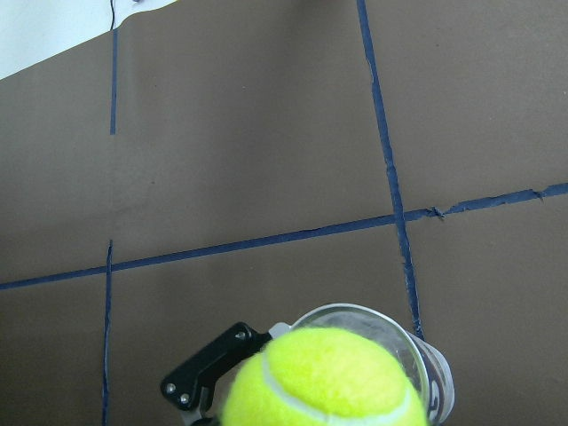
Q1. Range to point (x=106, y=388) in metres? No need to be exact.
A1. 0.53 m

Q2. Need depth of point (x=524, y=402) from the camera. [metres] No need to be exact.
A2. 0.36 m

Q3. depth check: point (x=311, y=177) vs point (x=121, y=118), which is farther
A3. Point (x=121, y=118)

Q4. Check if point (x=349, y=44) is closer to camera than point (x=528, y=98). Yes or no?
A4. No

Q5. Find the distance between point (x=524, y=402) and point (x=349, y=44). [metres] No need to be exact.
A5. 0.42 m

Q6. camera to point (x=358, y=215) distance pls
[metres] No need to be exact.
A6. 0.45 m

